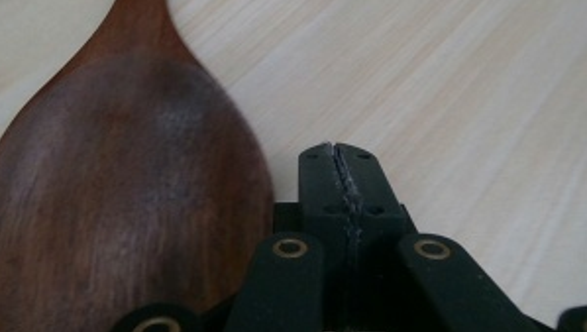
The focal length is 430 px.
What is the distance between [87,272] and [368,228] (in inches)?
2.40

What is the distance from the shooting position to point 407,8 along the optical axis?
157 mm

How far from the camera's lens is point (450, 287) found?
0.062 metres

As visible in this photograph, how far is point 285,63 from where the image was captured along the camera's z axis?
143mm

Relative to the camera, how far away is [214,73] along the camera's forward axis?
13.9cm

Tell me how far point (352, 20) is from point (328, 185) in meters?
0.088

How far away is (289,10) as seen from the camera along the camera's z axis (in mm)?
150

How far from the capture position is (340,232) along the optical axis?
7.7 cm

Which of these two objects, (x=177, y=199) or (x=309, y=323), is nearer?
(x=309, y=323)

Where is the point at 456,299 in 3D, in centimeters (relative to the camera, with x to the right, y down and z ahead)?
(2.3, 1.8, 5.9)

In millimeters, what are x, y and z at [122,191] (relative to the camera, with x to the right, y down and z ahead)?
(-39, 6, 98)

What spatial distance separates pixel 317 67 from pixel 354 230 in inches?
3.17

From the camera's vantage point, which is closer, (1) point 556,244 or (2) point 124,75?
(2) point 124,75

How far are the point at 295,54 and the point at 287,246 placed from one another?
0.088 m

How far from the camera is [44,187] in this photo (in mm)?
97

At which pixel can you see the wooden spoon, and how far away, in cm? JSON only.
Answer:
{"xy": [116, 203], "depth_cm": 9.8}

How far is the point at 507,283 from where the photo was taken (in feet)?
0.418

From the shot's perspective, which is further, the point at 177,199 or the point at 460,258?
the point at 177,199
